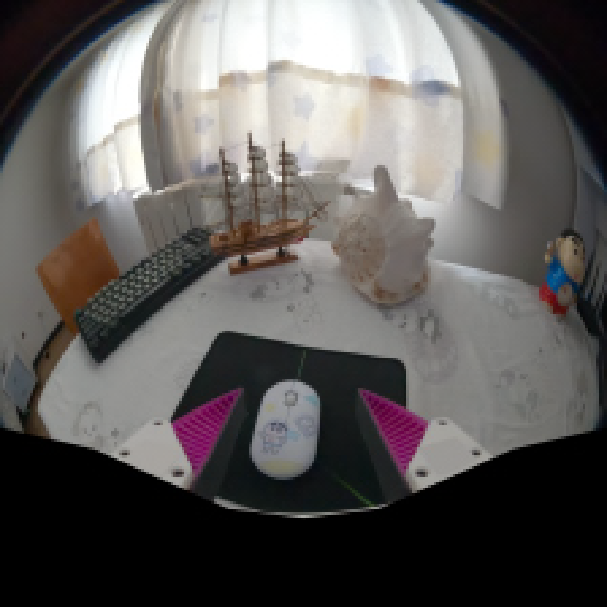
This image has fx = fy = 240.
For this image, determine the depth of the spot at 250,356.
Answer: Approximately 11.2in.
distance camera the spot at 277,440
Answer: Roughly 7.0in from the viewpoint.
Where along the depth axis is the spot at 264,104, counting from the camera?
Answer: Roughly 17.9in.
